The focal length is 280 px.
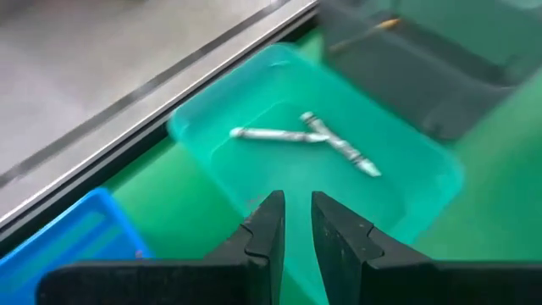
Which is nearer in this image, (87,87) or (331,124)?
(331,124)

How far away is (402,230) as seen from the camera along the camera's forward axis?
21.5 centimetres

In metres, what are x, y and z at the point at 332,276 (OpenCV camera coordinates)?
(0.017, 0.035, 0.079)

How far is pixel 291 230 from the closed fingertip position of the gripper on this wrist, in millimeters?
128

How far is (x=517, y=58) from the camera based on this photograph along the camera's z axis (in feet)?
0.881

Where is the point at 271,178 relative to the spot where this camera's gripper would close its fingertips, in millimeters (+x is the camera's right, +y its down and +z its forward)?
(-12, 3, 146)

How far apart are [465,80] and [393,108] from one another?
84mm

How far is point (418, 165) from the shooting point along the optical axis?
0.205m

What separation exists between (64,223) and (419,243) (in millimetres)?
269

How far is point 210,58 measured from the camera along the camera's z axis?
1.604 m

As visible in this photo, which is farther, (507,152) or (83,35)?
(83,35)

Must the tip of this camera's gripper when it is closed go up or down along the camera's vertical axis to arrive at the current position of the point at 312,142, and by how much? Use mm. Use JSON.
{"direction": "up", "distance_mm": 31}

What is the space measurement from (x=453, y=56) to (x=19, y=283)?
446mm

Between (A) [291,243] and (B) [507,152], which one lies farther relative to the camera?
(B) [507,152]

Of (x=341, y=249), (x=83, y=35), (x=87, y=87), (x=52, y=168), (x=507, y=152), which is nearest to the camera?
(x=341, y=249)

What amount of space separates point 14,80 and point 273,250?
92.18 inches

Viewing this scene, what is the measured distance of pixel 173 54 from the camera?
65.22 inches

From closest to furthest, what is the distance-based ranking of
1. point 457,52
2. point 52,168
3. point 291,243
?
point 291,243 < point 457,52 < point 52,168

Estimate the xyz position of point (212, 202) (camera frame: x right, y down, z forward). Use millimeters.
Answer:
(-56, 43, 251)

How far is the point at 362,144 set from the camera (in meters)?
0.248

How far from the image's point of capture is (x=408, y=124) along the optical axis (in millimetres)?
273

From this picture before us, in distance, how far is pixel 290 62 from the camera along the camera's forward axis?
25.0 cm

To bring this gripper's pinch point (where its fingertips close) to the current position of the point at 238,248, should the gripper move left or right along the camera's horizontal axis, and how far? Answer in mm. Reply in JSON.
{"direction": "left", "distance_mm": 18}

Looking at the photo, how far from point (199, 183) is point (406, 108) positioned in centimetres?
21.0

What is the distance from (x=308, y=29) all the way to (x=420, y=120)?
0.180m

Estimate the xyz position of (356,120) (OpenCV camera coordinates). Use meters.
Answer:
(0.071, -0.029, 0.234)

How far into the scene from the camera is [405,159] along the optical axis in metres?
0.214
